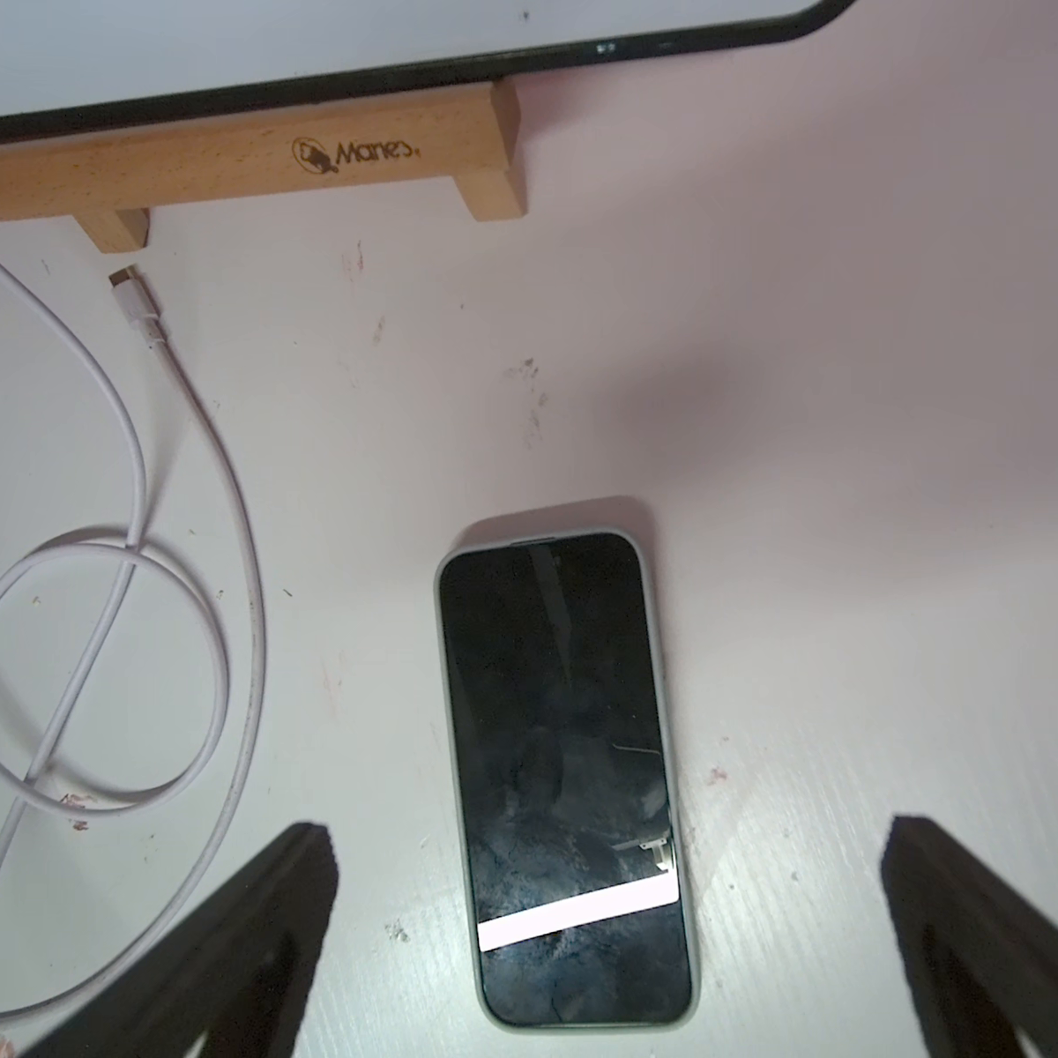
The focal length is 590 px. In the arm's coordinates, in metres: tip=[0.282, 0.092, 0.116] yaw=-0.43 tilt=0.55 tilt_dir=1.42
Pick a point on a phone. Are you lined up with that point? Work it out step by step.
Phone: at (549, 644)
Going straight down, the gripper lands at: (656, 711)
Error right in the image: about -0.035 m
Error up in the image: about 0.019 m
Image right, in the arm's axes = (cos(yaw), sin(yaw)) = (cos(-0.43), sin(-0.43)) = (0.909, -0.417)
Image up, in the arm's axes = (-sin(yaw), cos(yaw)) = (0.417, 0.909)
Move = error right * image right + error up * image up = -0.035 * (0.909, -0.417) + 0.019 * (0.417, 0.909) = (-0.024, 0.032) m
Goal = tip + move = (0.282, 0.092) + (-0.024, 0.032) = (0.258, 0.124) m
Distance to move = sqrt((-0.024)^2 + 0.032^2) = 0.040 m
Lined up (within 0.02 m)? 0.040 >= 0.02, so no
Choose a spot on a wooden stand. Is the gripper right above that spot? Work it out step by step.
Wooden stand: at (96, 178)
Going straight down, the gripper lands at: (656, 711)
Error right in the image: about -0.165 m
Error up in the image: about 0.152 m
Image right, in the arm's axes = (cos(yaw), sin(yaw)) = (cos(-0.43), sin(-0.43)) = (0.909, -0.417)
Image up, in the arm's axes = (-sin(yaw), cos(yaw)) = (0.417, 0.909)
Move = error right * image right + error up * image up = -0.165 * (0.909, -0.417) + 0.152 * (0.417, 0.909) = (-0.087, 0.207) m
Goal = tip + move = (0.282, 0.092) + (-0.087, 0.207) = (0.195, 0.299) m
Distance to move = sqrt((-0.087)^2 + 0.207^2) = 0.225 m
Lined up (within 0.02 m)? 0.225 >= 0.02, so no
